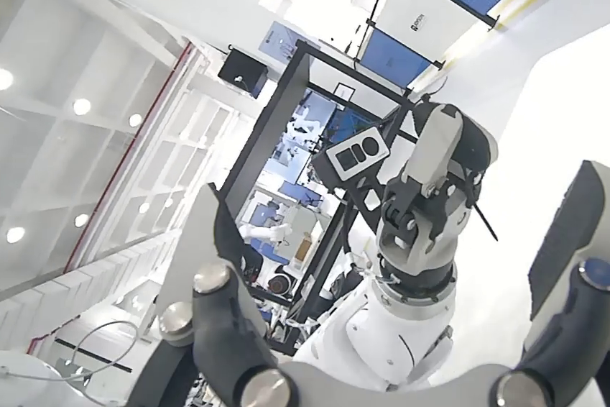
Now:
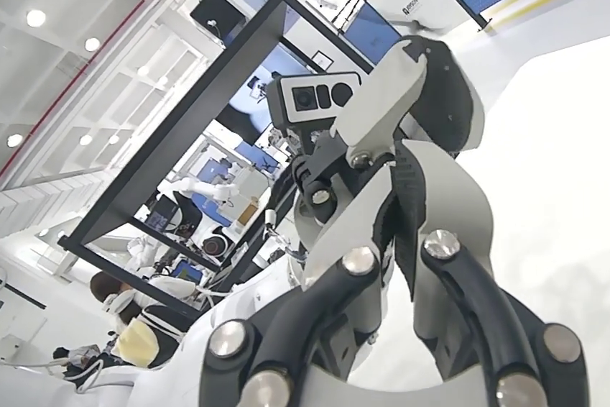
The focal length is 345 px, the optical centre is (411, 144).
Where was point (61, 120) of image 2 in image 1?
[119, 194]
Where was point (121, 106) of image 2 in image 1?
[170, 170]
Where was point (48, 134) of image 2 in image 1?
[110, 208]
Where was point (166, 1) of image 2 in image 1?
[193, 67]
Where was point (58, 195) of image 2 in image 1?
[127, 263]
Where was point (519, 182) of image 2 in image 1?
[551, 175]
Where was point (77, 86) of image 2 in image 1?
[129, 160]
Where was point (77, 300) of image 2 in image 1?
hidden
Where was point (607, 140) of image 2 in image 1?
out of view
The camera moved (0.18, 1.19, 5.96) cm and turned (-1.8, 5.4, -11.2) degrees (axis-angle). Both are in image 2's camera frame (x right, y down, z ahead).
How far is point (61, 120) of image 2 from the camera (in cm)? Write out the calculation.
Match in image 1: (119, 194)
Lens distortion: too large to triangulate
Estimated depth: about 336.9 cm
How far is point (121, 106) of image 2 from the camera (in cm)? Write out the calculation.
Match in image 1: (170, 170)
Lens distortion: too large to triangulate
Estimated depth: about 404.6 cm
